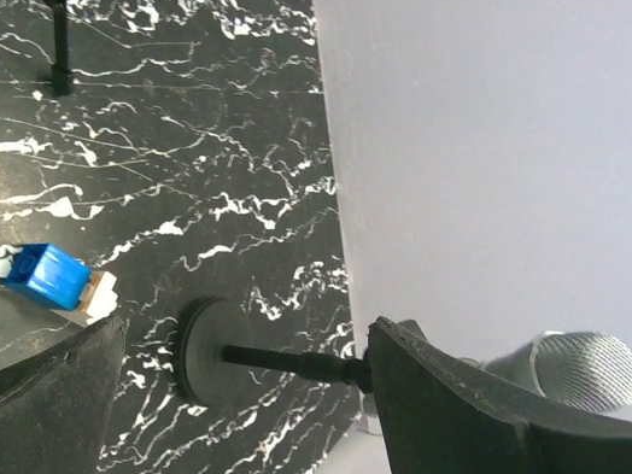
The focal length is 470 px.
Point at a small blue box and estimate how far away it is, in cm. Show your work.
Location: (47, 276)
Edge pixels: (14, 258), (81, 291)
Size in the image = √((81 − 14)² + (291 − 258)²) = 75 px
Actual size ≈ 5.0 cm
Depth = focal length × actual size ÷ size in the image = 470 × 5.0 ÷ 75 = 31.3 cm
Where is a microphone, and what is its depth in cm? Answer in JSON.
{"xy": [580, 370], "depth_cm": 23.9}
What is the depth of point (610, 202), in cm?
53.1
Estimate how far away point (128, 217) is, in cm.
39.8
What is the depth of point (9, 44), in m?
0.317
